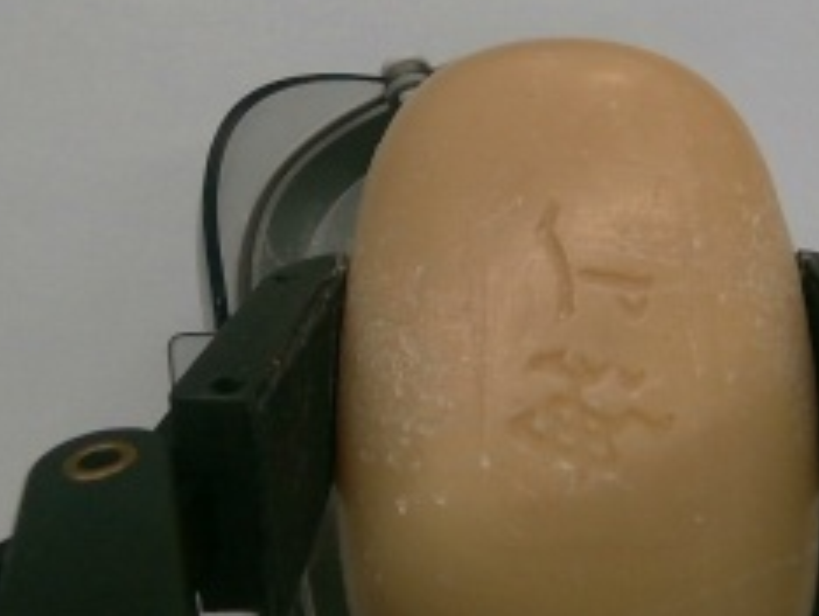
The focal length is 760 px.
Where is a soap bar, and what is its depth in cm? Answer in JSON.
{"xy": [579, 439], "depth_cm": 7.3}
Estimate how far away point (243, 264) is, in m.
0.13
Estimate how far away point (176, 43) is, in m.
0.21
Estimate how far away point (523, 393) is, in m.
0.07
